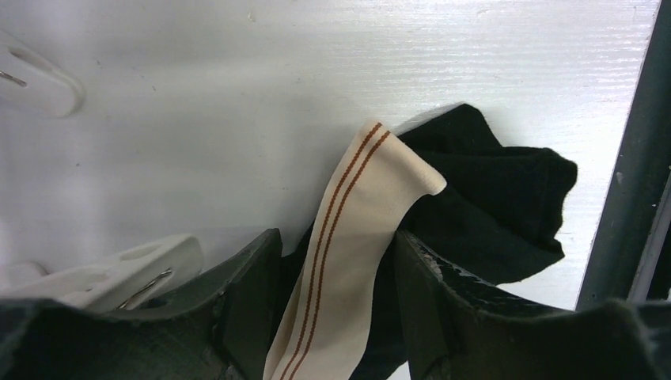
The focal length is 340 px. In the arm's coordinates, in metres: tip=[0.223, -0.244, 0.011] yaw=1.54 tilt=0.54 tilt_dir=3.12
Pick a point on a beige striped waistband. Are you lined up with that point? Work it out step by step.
Beige striped waistband: pixel (356, 230)
Spot straight below the gripper: (336, 233)
Offset right in the picture: about 0.008 m
Offset up in the picture: about 0.009 m
Picture right, in the arm's axes = (cos(yaw), sin(yaw)) = (cos(1.54), sin(1.54)) = (0.031, 1.000)
Picture up, in the arm's axes = (-sin(yaw), cos(yaw)) = (-1.000, 0.031)
Move = offset right * picture right + offset up * picture up = 0.008 * (0.031, 1.000) + 0.009 * (-1.000, 0.031) = (-0.009, 0.008) m
Target = tip + move = (0.223, -0.244) + (-0.009, 0.008) = (0.214, -0.236) m
Length of the move = sqrt((-0.009)^2 + 0.008^2) = 0.012 m
Lined up (within 0.02 m)? 0.012 < 0.02, so yes
